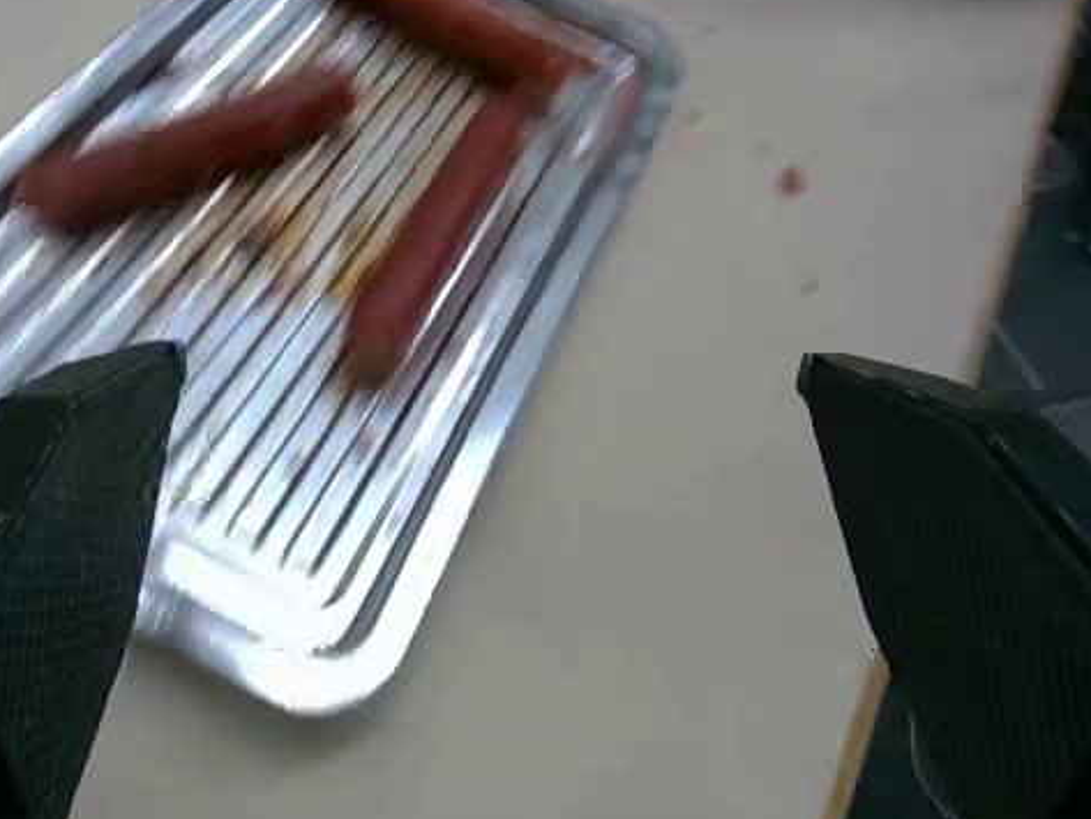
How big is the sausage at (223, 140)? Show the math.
Real size ~ 8.4 cm
Endpoints: (32, 206), (353, 97)
Size in pixels = sqrt((353 - 32)**2 + (206 - 97)**2) = 339 px
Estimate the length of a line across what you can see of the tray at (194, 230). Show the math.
Real size ~ 13.6 cm
Endpoints: (5, 136), (525, 396)
Size in pixels = sqrt((525 - 5)**2 + (396 - 136)**2) = 581 px
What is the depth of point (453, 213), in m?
0.222
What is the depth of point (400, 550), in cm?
18.2
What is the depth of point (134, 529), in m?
0.086
